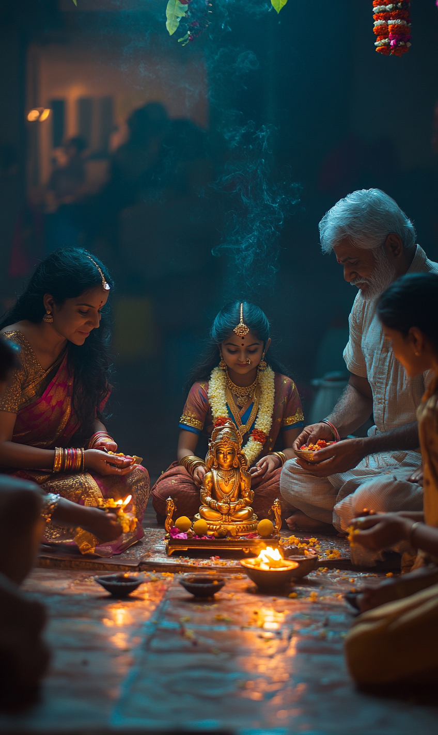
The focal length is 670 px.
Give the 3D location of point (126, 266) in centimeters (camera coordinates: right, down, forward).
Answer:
(-101, -111, 729)

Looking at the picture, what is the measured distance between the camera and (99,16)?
22.9 feet

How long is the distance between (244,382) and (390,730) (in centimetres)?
391

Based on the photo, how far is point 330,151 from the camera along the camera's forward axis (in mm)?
6938

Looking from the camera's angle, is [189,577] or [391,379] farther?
[391,379]

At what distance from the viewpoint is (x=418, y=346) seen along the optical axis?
9.81 ft

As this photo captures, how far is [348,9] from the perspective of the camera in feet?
22.2

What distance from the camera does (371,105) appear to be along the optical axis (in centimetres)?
686

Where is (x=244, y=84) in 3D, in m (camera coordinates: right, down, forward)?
(0.27, -2.95, 6.95)

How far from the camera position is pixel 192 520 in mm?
5051

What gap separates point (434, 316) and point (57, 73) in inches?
222

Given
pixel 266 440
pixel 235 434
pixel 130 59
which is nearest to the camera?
pixel 235 434

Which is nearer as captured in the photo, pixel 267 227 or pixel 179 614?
pixel 179 614

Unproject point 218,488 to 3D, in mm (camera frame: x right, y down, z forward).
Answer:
(-2, 853, 4691)

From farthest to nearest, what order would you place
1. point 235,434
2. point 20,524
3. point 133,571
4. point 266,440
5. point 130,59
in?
1. point 130,59
2. point 266,440
3. point 235,434
4. point 133,571
5. point 20,524

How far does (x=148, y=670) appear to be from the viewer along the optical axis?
242 centimetres

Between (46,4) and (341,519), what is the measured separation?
6044mm

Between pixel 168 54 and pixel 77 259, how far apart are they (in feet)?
11.2

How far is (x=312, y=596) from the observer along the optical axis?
344 cm

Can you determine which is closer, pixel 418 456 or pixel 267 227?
pixel 418 456

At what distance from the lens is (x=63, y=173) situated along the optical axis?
7.19m

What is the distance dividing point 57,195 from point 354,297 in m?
3.39

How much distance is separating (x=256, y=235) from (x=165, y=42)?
7.31ft
